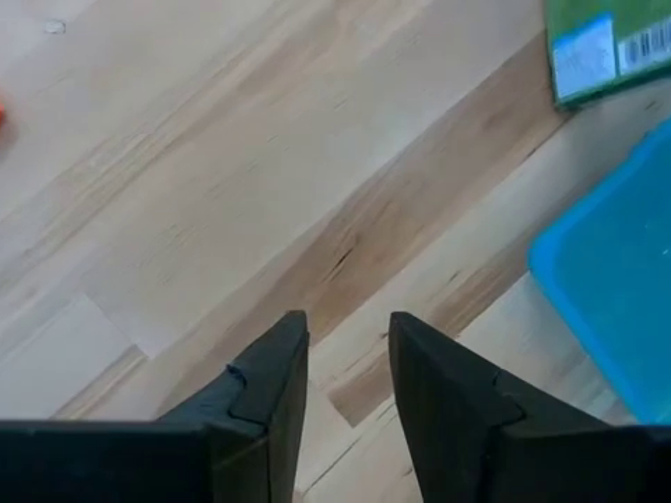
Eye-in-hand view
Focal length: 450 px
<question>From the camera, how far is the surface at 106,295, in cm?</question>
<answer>19.9 cm</answer>
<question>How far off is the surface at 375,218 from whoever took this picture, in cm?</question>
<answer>22.1 cm</answer>
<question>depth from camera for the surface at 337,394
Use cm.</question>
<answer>22.2 cm</answer>
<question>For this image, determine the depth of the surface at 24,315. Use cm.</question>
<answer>19.3 cm</answer>
